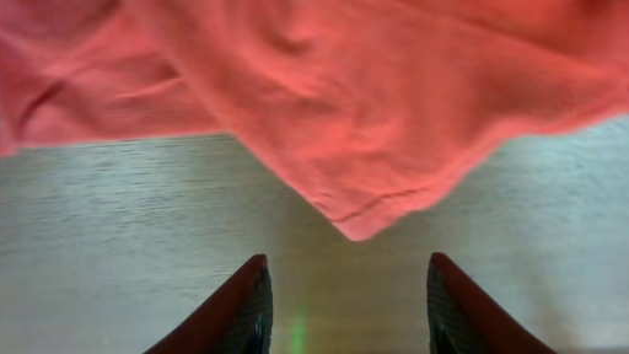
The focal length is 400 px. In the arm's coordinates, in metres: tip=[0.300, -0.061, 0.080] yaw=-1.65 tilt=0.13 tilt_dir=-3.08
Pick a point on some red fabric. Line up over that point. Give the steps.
Red fabric: at (380, 39)
Going straight down, the gripper lands at: (347, 106)
Offset right in the picture ≈ 0.012 m
Offset up in the picture ≈ 0.029 m
Picture right, in the arm's axes = (cos(yaw), sin(yaw)) = (cos(-1.65), sin(-1.65)) = (-0.079, -0.997)
Picture up, in the arm's axes = (-sin(yaw), cos(yaw)) = (0.997, -0.079)
Move = offset right × picture right + offset up × picture up = 0.012 × (-0.079, -0.997) + 0.029 × (0.997, -0.079) = (0.028, -0.014) m
New position = tip + move = (0.300, -0.061) + (0.028, -0.014) = (0.328, -0.075) m
Length of the move = √(0.028² + (-0.014)²) = 0.031 m
Lined up before the move (within 0.02 m)? 0.031 ≥ 0.02, so no
